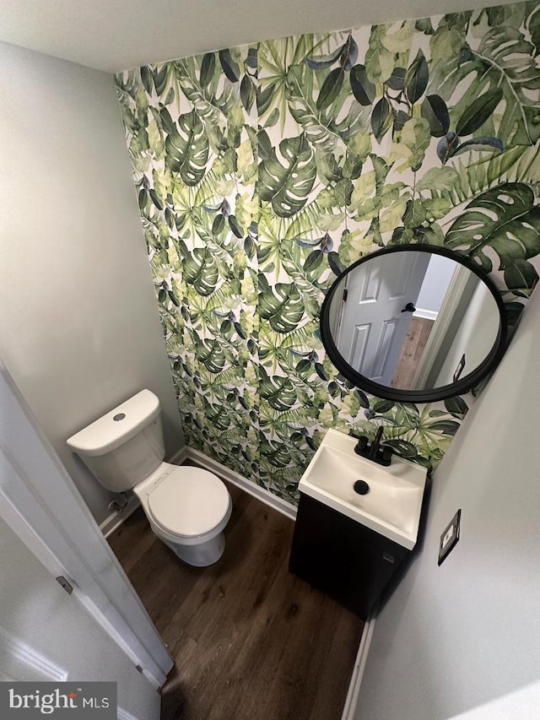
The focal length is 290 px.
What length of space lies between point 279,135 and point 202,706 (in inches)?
85.9

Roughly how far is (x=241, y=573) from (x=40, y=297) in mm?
1659

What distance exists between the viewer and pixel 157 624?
139 cm

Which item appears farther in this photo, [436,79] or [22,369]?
[22,369]

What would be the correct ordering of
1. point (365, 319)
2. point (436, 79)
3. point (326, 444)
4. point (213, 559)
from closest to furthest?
point (436, 79) → point (365, 319) → point (326, 444) → point (213, 559)

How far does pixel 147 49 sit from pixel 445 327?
4.30ft

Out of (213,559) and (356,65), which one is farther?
(213,559)

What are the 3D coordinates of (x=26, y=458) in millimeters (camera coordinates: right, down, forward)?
(-413, 168, 488)

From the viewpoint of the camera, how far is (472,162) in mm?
722

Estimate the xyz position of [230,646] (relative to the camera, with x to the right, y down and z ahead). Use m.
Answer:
(-0.18, 1.33, 1.33)

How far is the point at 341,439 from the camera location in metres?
1.34

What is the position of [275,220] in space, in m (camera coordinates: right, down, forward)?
(0.02, -0.51, 1.05)

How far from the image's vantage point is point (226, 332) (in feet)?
4.76

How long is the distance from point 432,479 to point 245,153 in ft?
4.72

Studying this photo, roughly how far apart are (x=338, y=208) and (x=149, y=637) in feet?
5.27

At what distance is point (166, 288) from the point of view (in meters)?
1.54

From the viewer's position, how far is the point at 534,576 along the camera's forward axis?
408mm

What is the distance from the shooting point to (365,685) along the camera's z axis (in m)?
1.12

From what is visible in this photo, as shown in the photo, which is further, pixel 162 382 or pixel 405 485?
pixel 162 382

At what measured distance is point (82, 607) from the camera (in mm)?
671

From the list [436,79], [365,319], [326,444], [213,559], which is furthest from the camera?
[213,559]

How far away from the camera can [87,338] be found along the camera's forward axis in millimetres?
1332

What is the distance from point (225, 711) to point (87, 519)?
123cm
